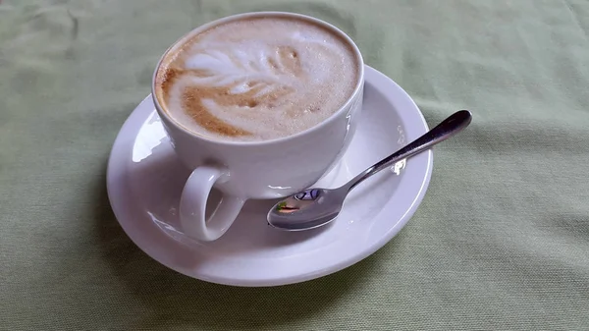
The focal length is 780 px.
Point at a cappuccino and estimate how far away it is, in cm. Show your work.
Pixel: (257, 79)
Endpoints: (155, 90), (359, 65)
Apparent size = sqrt((359 - 155)^2 + (90 - 65)^2) = 206 px
Physical size ≈ 10.2 cm
Depth = focal length * physical size / apparent size = 780 * 10.2 / 206 = 38.6 cm
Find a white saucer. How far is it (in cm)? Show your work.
Pixel: (251, 235)
Endpoints: (119, 220), (428, 182)
Apparent size = sqrt((428 - 119)^2 + (220 - 182)^2) = 311 px
Physical size ≈ 14.8 cm
Depth = focal length * physical size / apparent size = 780 * 14.8 / 311 = 37.1 cm
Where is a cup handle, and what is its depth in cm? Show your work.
Pixel: (198, 205)
Endpoints: (202, 166), (209, 241)
Apparent size = sqrt((209 - 202)^2 + (241 - 166)^2) = 75 px
Physical size ≈ 3.3 cm
Depth = focal length * physical size / apparent size = 780 * 3.3 / 75 = 34.3 cm
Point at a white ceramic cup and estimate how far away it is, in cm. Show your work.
Pixel: (255, 157)
Endpoints: (179, 210), (363, 84)
Apparent size = sqrt((363 - 179)^2 + (210 - 84)^2) = 223 px
Physical size ≈ 10.1 cm
Depth = focal length * physical size / apparent size = 780 * 10.1 / 223 = 35.3 cm
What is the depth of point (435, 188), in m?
0.390
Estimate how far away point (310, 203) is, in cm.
37.3
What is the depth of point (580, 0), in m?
0.517
